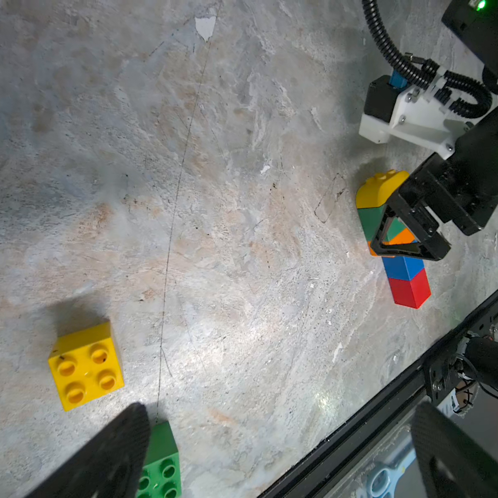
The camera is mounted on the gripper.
Horizontal and vertical move so the jaws point at the green square brick seen at (158,483)?
A: left by 0.082 m / down by 0.128 m
B: right by 0.082 m / down by 0.128 m
C: left by 0.082 m / up by 0.128 m
D: right by 0.082 m / up by 0.128 m
Answer: A
The blue brick seen at (402,267): still ahead of the fingertips after they advance 0.14 m in the direction they face?
A: Yes
B: No
Answer: A
Moving forward 0.03 m along where it's aimed, does the hand stay short of the yellow brick seen at (84,358)?
A: No
B: Yes
Answer: B
The yellow brick seen at (84,358) - right of the hand or not?
A: No
B: Yes
Answer: A
Need the left-right offset of the blue brick seen at (402,267) wrt the fingertips.
A: right by 0.147 m
B: left by 0.147 m
Answer: A
if the hand moves 0.075 m straight ahead, does it still fall short of the green square brick seen at (158,483)
A: No
B: Yes
Answer: A
